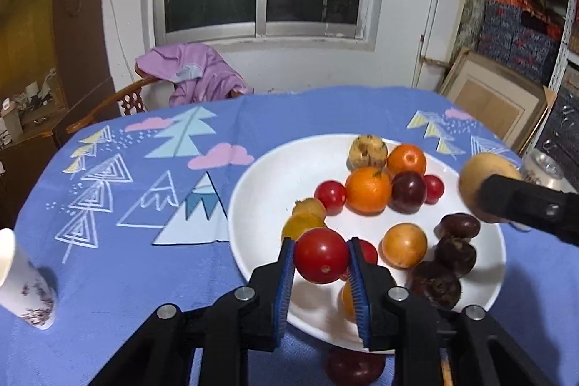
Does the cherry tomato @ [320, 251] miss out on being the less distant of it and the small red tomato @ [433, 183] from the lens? No.
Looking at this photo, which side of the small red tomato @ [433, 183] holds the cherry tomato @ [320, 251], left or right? Left.
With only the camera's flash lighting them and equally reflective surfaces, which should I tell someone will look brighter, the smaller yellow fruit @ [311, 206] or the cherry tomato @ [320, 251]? The cherry tomato.
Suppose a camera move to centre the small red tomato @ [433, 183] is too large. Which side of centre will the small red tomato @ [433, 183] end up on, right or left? Left.
